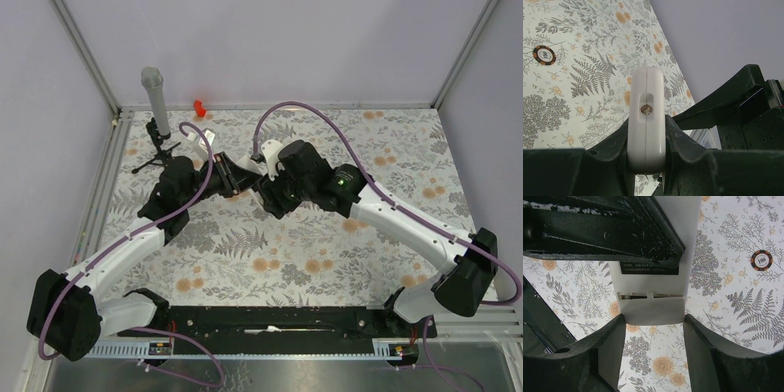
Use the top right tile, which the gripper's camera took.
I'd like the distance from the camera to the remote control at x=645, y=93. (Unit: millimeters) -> 88 millimeters
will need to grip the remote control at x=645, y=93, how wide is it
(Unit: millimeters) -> 16 millimeters
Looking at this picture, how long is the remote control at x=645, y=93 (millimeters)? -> 50 millimeters
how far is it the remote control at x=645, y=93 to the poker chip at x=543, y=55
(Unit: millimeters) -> 334 millimeters
